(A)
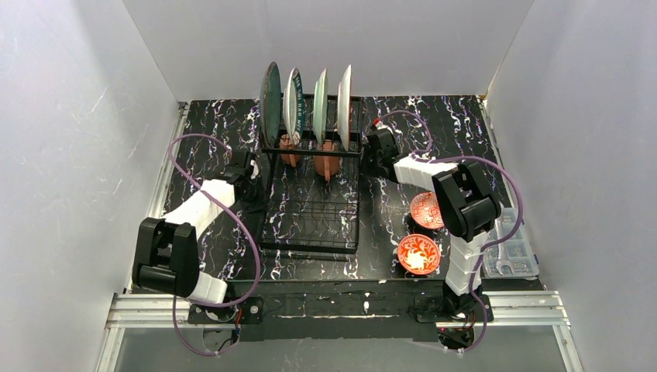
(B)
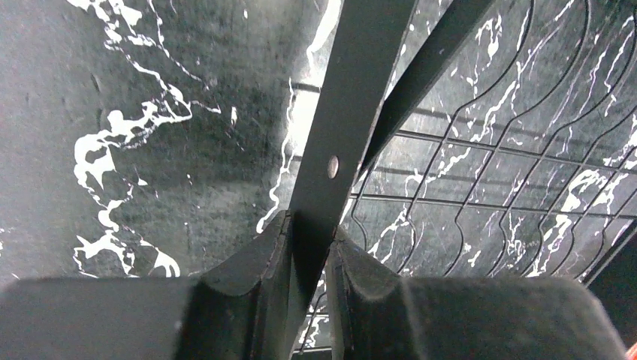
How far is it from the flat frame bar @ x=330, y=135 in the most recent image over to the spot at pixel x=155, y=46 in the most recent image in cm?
8.3 centimeters

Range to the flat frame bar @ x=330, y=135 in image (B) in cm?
11.4 centimeters

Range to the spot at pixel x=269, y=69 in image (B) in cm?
14.8 centimeters

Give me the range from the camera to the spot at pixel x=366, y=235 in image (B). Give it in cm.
21.5 centimeters

